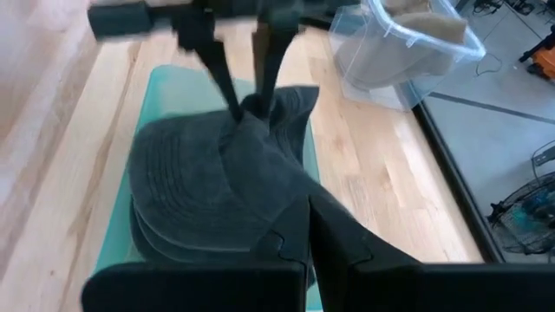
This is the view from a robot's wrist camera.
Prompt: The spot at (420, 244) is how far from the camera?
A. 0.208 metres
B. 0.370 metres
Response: B

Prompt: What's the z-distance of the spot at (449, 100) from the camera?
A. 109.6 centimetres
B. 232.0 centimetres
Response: B

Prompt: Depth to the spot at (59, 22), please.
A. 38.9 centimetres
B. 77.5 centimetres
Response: A

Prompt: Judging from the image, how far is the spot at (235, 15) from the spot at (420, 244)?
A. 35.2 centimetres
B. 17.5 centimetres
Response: A

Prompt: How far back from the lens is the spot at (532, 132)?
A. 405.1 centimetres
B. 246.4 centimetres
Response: B

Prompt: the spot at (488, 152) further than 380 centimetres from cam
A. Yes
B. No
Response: B

